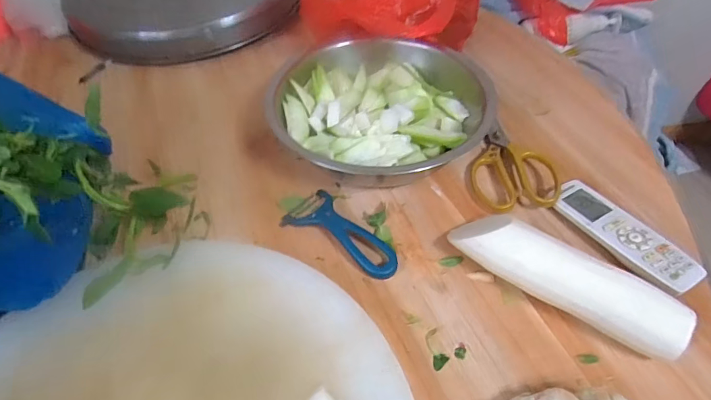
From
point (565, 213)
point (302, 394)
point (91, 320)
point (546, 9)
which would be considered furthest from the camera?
point (546, 9)

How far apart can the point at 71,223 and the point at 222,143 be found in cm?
22.6

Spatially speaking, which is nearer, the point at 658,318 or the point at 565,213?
the point at 658,318

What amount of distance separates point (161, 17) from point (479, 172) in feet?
1.951

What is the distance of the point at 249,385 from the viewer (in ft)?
1.149

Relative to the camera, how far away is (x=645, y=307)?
0.372m

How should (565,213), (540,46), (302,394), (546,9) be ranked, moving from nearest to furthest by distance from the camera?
(302,394) → (565,213) → (540,46) → (546,9)

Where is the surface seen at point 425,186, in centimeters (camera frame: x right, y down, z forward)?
(8.7, -1.7, 53.6)

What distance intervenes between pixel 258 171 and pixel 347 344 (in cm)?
27.0

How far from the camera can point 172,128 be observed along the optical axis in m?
0.606

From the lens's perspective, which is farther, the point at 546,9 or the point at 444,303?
the point at 546,9

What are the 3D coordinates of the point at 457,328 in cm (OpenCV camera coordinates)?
(9.8, 12.3, 41.3)

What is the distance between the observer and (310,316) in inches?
15.04

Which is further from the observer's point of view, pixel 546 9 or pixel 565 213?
pixel 546 9

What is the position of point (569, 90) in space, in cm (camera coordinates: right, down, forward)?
(31.9, -16.3, 64.3)

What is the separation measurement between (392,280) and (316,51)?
1.122 ft

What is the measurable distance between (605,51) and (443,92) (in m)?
0.476

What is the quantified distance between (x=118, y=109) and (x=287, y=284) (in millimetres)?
415

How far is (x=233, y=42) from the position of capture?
0.715 metres

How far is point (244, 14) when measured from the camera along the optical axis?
27.81 inches

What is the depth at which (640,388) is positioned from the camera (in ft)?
1.220

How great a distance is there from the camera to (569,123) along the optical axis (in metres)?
0.607

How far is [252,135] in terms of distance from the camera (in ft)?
1.947
